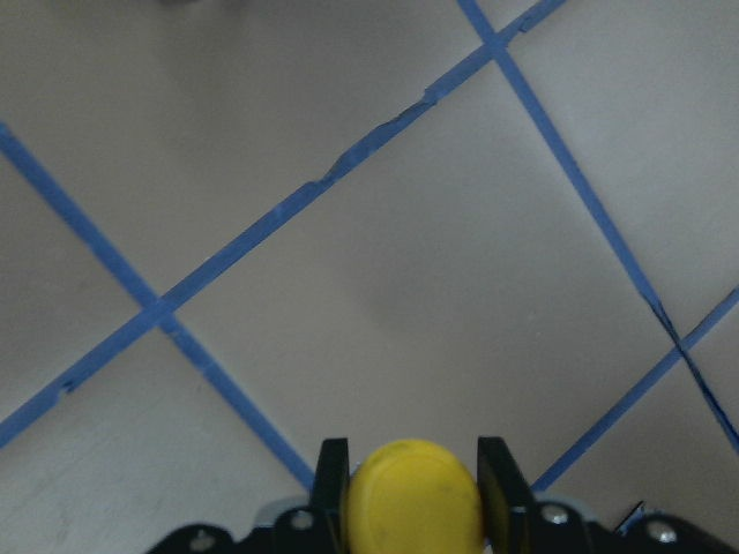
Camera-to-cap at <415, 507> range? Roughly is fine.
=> 14 centimetres
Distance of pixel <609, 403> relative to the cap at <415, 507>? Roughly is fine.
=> 26 centimetres
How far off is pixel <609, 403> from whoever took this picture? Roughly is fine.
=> 36 centimetres
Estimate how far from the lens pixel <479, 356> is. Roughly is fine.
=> 33 centimetres
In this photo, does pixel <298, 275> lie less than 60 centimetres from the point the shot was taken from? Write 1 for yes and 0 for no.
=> 1
